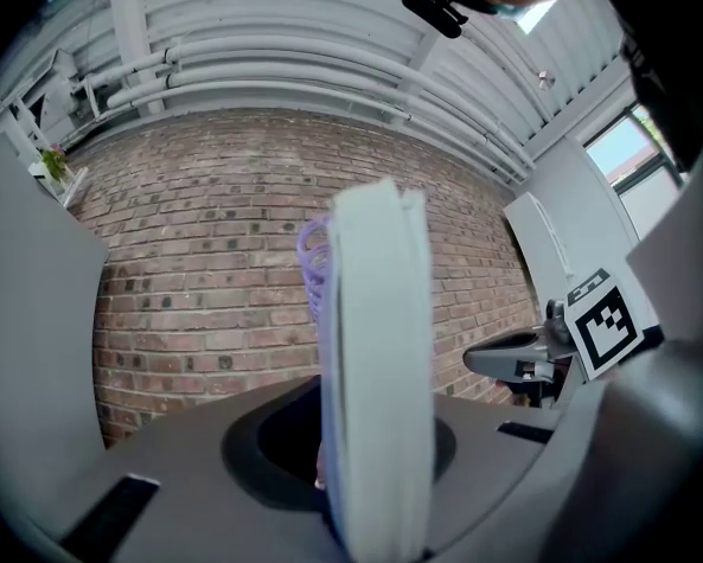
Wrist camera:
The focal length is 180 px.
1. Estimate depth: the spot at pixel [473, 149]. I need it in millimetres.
I'd estimate 1297 mm.
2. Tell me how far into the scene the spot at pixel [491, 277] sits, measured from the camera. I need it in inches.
Approximately 35.1 in.
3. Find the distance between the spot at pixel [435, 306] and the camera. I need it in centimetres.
Roughly 67.0 cm from the viewpoint.
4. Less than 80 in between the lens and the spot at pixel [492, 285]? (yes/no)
Yes
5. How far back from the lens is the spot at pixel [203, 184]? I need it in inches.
Close to 19.9 in.
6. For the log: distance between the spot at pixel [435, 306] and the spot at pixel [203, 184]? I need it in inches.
About 40.0 in, straight-line.
